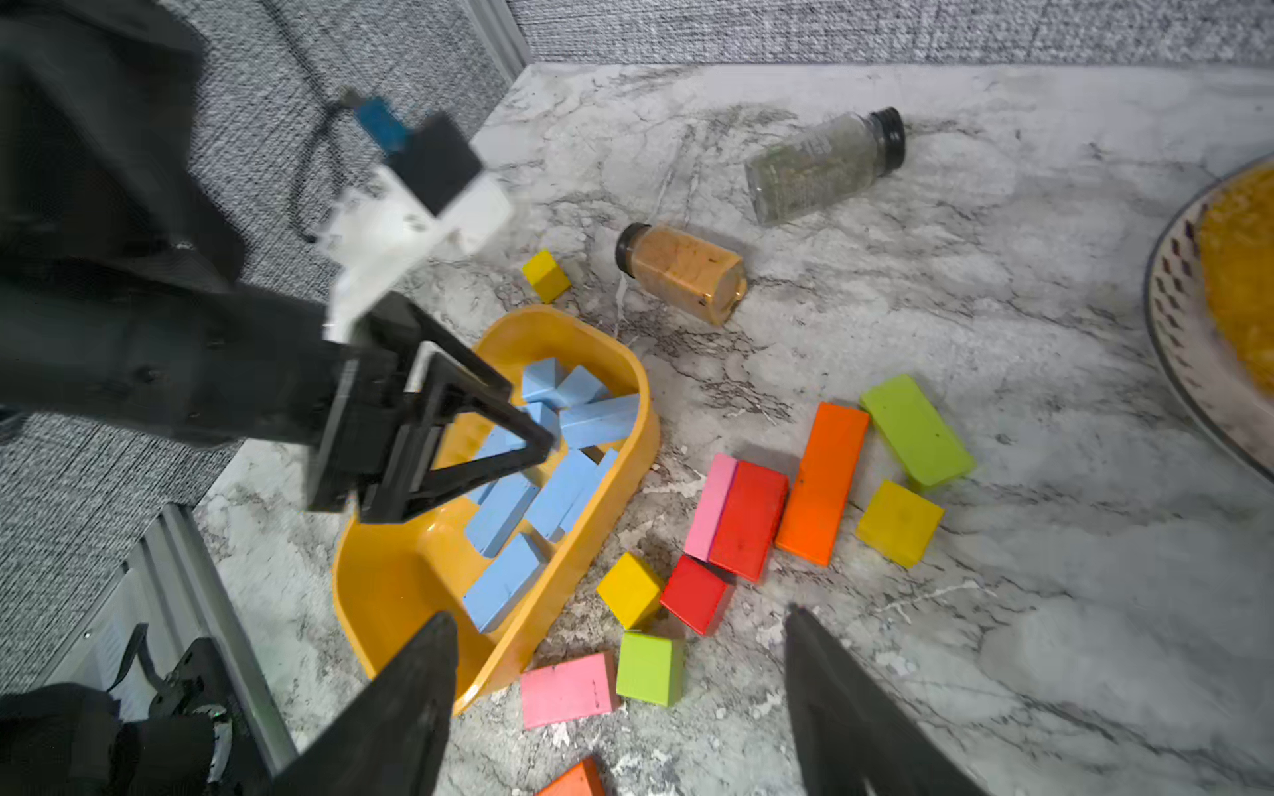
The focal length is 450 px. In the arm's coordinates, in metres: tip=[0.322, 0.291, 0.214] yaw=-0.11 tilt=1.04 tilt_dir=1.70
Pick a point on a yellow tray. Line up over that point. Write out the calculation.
Yellow tray: pixel (387, 585)
Spot straight below the gripper: (752, 655)
Error right in the image ≈ -0.262 m
Error up in the image ≈ 0.042 m
Image right, in the arm's axes = (cos(yaw), sin(yaw)) = (cos(-0.11), sin(-0.11)) = (0.994, -0.110)
Image up, in the arm's axes = (-sin(yaw), cos(yaw)) = (0.110, 0.994)
Move = error right * image right + error up * image up = -0.262 * (0.994, -0.110) + 0.042 * (0.110, 0.994) = (-0.256, 0.071) m
New position = tip + move = (0.322, 0.291) + (-0.256, 0.071) = (0.066, 0.362) m
Length of the move = sqrt((-0.256)^2 + 0.071^2) = 0.266 m
Lined up already (within 0.02 m)? 0.266 >= 0.02, so no
